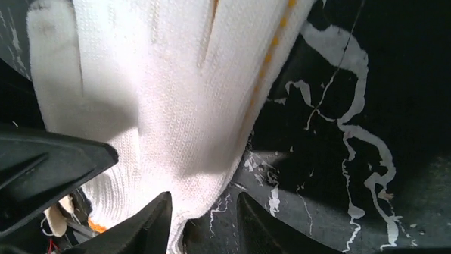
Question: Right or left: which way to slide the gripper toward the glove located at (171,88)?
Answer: Left.

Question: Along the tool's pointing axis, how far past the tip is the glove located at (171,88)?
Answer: 37 mm.

